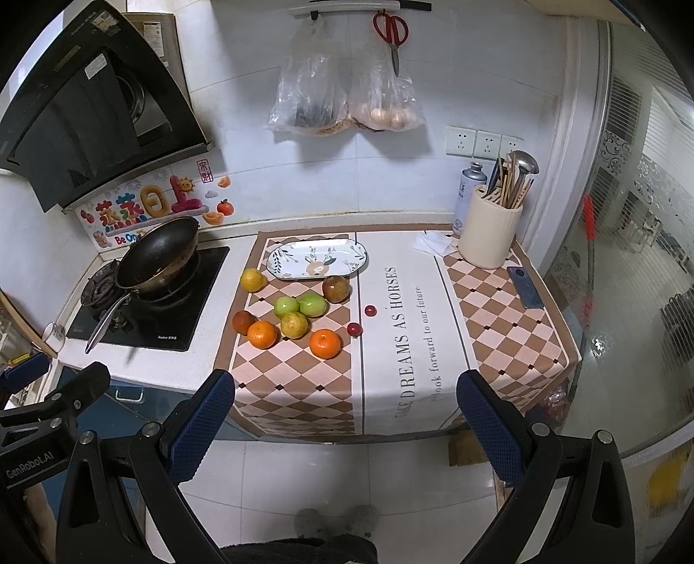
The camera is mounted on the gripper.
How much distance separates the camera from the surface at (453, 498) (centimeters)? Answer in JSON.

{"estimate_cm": 87.5}

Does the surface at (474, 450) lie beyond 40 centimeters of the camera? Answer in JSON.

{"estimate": true}

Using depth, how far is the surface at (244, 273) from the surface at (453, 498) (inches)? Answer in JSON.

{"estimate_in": 49.0}

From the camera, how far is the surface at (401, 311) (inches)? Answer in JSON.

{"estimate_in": 24.8}

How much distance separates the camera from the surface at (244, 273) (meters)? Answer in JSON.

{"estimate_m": 0.685}

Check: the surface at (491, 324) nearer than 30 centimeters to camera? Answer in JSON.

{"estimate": false}

